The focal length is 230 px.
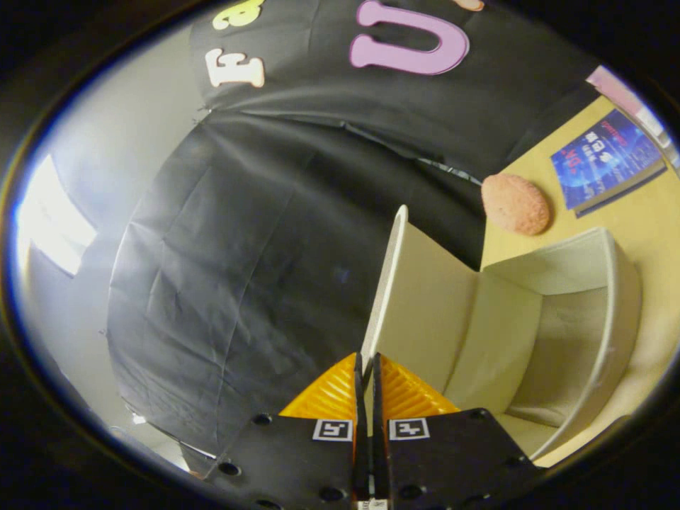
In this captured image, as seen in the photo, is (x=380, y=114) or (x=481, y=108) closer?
(x=481, y=108)

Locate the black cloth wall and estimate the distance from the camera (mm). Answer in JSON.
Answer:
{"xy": [251, 247], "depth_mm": 676}

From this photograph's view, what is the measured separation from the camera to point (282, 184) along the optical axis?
0.724 meters

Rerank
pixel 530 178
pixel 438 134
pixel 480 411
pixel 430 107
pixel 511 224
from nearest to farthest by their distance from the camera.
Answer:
pixel 480 411, pixel 511 224, pixel 530 178, pixel 430 107, pixel 438 134

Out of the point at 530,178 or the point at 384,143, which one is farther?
the point at 384,143

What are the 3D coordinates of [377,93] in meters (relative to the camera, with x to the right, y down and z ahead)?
(0.094, -0.588, 0.554)

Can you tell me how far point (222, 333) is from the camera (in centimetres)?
60.8

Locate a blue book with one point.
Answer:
(605,159)

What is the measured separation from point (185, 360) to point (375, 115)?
44.77 inches

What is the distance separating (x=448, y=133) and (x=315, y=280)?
0.672 metres

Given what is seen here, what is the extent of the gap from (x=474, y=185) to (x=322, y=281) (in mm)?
670

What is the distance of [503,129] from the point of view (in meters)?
0.469

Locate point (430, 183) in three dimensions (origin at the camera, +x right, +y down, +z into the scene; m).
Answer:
(0.303, -0.289, 0.723)

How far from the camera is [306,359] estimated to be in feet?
1.933

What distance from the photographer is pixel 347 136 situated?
0.754 meters

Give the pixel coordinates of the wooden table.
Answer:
[662, 234]

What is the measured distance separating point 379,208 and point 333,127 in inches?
16.79

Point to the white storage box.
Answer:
[609, 319]

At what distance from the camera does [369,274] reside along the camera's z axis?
0.649 metres

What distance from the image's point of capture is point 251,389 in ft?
1.842

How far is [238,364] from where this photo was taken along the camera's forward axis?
583mm
